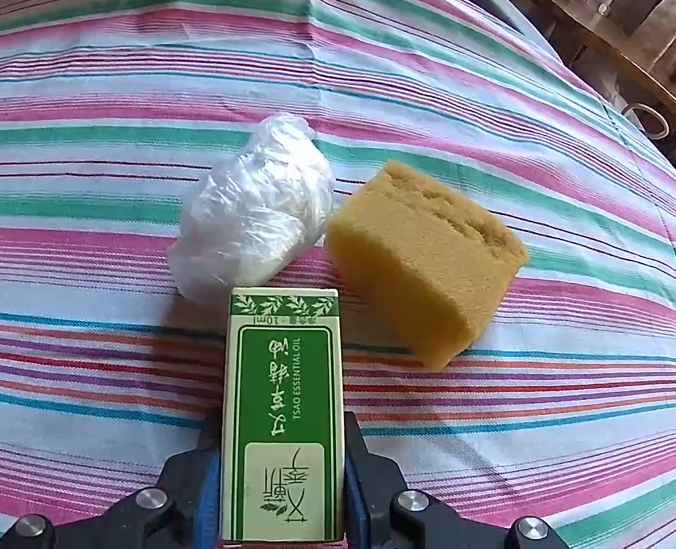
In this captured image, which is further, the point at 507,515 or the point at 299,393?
the point at 507,515

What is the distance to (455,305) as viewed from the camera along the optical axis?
125 millimetres

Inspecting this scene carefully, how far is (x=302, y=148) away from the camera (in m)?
0.13

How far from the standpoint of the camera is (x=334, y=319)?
111 mm

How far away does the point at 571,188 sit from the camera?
0.25 meters

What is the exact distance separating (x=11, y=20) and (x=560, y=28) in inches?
33.58

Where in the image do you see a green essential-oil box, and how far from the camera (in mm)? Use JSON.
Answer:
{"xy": [283, 417], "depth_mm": 97}

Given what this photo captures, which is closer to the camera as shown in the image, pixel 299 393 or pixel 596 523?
pixel 299 393

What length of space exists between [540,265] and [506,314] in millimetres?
45

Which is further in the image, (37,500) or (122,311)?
(122,311)

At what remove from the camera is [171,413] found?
11.6 cm

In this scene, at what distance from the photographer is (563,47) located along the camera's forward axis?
24.94 inches

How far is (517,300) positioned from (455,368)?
5.4 centimetres

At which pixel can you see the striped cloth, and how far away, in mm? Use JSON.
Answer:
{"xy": [20, 226], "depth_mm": 130}

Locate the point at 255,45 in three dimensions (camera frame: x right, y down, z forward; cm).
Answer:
(-4.7, -14.8, 22.4)

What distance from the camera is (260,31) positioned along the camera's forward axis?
231 millimetres

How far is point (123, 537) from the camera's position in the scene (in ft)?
0.18

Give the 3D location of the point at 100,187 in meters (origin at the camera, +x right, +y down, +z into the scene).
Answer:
(-0.100, -0.040, 0.149)

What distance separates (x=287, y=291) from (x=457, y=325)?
56 millimetres
